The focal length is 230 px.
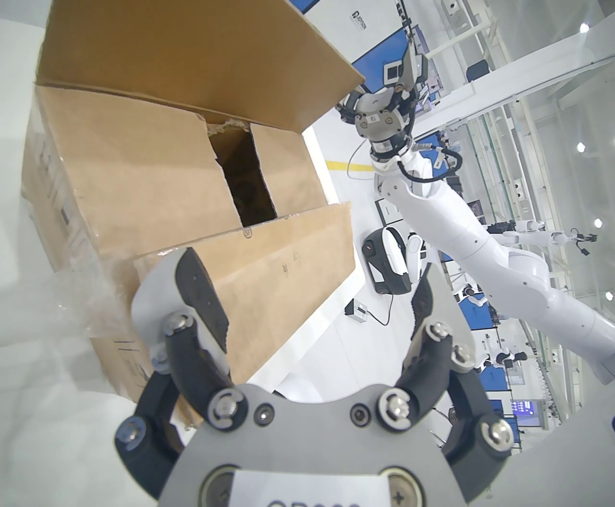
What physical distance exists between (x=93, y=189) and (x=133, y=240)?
3.7 centimetres

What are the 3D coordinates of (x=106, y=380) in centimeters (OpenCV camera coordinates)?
(-21.8, 13.3, 22.6)

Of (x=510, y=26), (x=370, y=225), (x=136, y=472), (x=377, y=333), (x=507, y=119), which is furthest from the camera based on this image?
(x=507, y=119)

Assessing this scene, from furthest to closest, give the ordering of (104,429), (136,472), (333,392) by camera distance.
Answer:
(333,392), (104,429), (136,472)

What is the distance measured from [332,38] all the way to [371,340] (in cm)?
351.7

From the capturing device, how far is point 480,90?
13.994 ft

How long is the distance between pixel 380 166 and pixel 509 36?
247.36 inches

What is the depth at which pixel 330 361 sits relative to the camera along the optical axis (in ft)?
5.213

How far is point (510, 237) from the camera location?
1724mm

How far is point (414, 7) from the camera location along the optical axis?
4.033 metres

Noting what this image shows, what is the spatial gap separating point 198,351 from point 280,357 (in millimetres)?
395

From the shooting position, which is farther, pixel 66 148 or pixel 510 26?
pixel 510 26

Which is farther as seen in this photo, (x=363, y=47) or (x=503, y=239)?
(x=363, y=47)

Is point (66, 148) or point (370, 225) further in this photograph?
point (370, 225)

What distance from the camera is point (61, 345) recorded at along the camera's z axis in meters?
0.206

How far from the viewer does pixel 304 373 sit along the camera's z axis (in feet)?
4.491

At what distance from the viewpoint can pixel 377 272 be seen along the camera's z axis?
7.867 ft

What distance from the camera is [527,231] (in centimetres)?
171.7

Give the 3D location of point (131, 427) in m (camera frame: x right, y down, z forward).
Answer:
(-0.053, 0.051, 0.063)

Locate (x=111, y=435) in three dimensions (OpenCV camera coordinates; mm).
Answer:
(-209, 187, 217)

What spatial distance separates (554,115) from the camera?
4441mm

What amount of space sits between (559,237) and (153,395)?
2.291m

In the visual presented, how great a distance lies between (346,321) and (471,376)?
6.167ft
